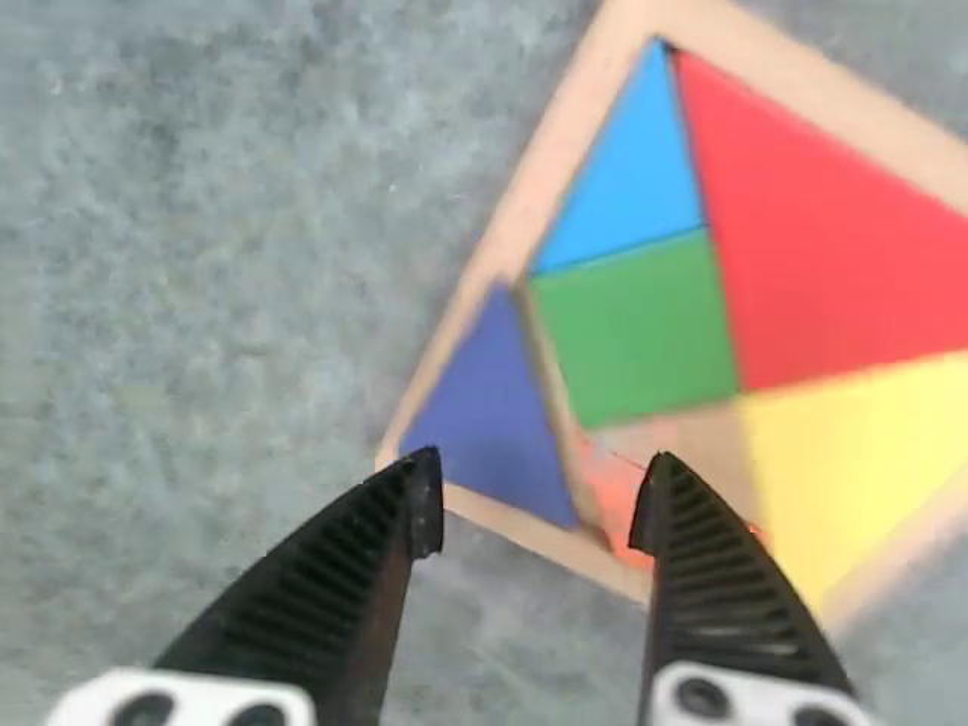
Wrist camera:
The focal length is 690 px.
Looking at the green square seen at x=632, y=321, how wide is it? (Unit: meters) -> Approximately 0.037 m.
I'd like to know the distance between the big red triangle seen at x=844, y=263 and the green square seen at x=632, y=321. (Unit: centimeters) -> Approximately 4.4 cm.
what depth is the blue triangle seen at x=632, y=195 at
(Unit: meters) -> Approximately 0.139 m.
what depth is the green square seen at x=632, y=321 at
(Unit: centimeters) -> Approximately 15.2 cm.
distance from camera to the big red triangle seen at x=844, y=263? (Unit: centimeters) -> Approximately 14.3 cm.
